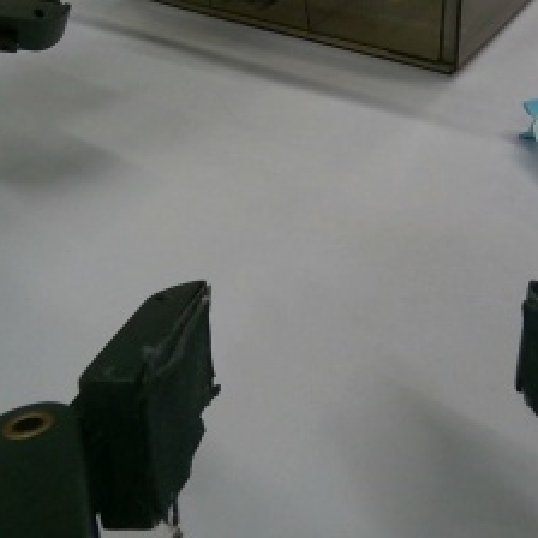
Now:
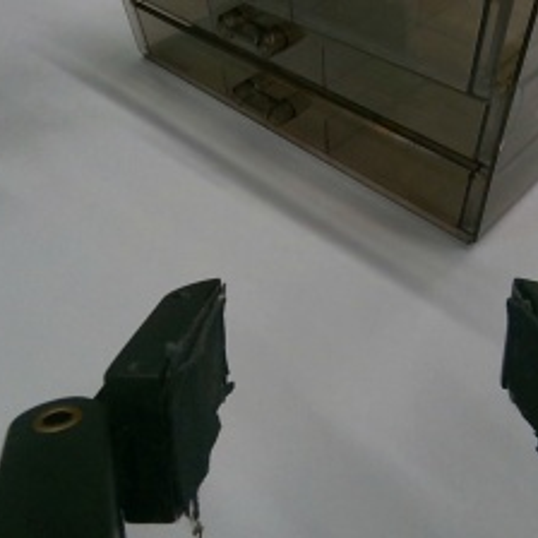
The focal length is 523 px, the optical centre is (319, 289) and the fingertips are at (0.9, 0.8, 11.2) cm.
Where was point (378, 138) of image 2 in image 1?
[357, 7]
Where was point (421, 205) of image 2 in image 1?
[400, 52]
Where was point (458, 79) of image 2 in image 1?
out of view
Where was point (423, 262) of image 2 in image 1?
[411, 96]
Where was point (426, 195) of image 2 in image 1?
[404, 43]
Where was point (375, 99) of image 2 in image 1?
out of view
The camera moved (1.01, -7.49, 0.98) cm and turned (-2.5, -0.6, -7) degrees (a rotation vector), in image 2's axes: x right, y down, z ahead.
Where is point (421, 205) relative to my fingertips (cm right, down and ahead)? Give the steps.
Match in image 1: (400, 52)
Lens distortion: small
Without the rotation = (400, 52) rotated by (2.5, 0.6, 7) degrees = (438, 36)
Shift in y = 36 - 205 = -169 px
Pixels from centre = 36 - 289 = -253 px
Depth = (focal length * move down - pixels from centre * move ahead) / shift = (523 * (-7.49) - (-253) * 0.98) / (-169) = (-3917.27 - (-247.94)) / (-169) = -3669.33 / (-169) = 21.7 cm
Right of the camera = (x - centre x) * depth / focal length = (421 - 319) * 21.7 / 523 = 4.2 cm
Down from the camera = (y - centre y) * depth / focal length = (205 - 289) * 21.7 / 523 = -3.5 cm
Offset = (right, down, depth) - fingertips = (4.2, -3.5, 21.7) - (0.9, 0.8, 11.2) = (3.3, -4.3, 10.5) cm
Between the fingers? no
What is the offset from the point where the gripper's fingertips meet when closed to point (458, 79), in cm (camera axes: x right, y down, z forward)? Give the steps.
Match in image 1: out of view, so can't triangulate
Depth ~ 15.4 cm
Right of the camera = (x - centre x) * depth / focal length = (458 - 319) * 15.4 / 523 = 4.1 cm
Down from the camera = (y - centre y) * depth / focal length = (79 - 289) * 15.4 / 523 = -6.2 cm
Offset = (right, down, depth) - fingertips = (4.1, -6.2, 15.4) - (0.9, 0.8, 11.2) = (3.2, -7.0, 4.2) cm
Between the fingers? no
